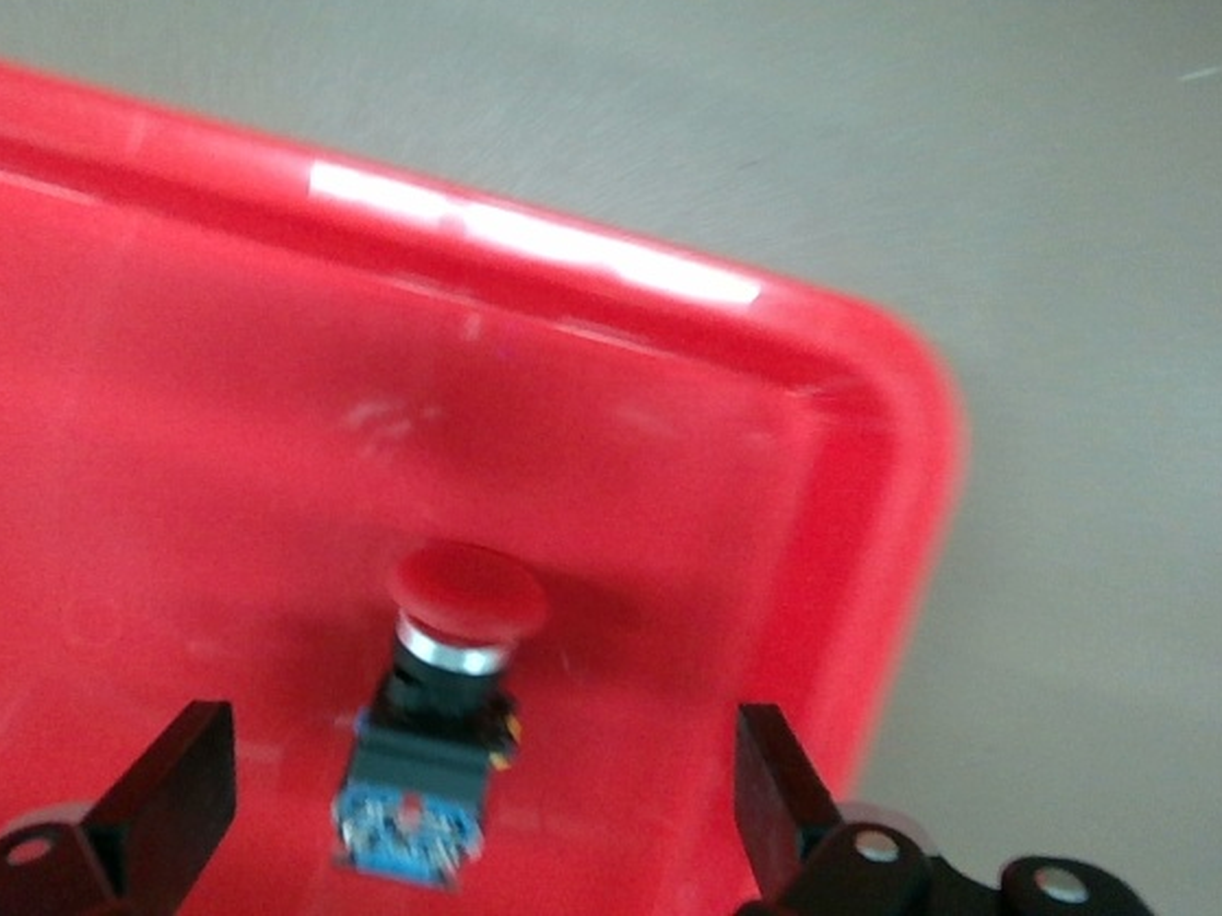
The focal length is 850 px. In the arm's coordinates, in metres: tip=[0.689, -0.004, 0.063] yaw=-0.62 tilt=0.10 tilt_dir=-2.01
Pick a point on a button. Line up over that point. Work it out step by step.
Button: pixel (440, 707)
Where the gripper would land: (494, 623)
Error right in the picture ≈ -0.013 m
Error up in the picture ≈ -0.018 m
Picture right, in the arm's axes = (cos(yaw), sin(yaw)) = (cos(-0.62), sin(-0.62)) = (0.814, -0.581)
Picture up, in the arm's axes = (-sin(yaw), cos(yaw)) = (0.581, 0.814)
Move = error right × picture right + error up × picture up = -0.013 × (0.814, -0.581) + (-0.018) × (0.581, 0.814) = (-0.021, -0.007) m
Target = tip + move = (0.689, -0.004) + (-0.021, -0.007) = (0.668, -0.011) m
Length of the move = √((-0.021)² + (-0.007)²) = 0.022 m
Lined up before moving (within 0.02 m)? 0.022 ≥ 0.02, so no
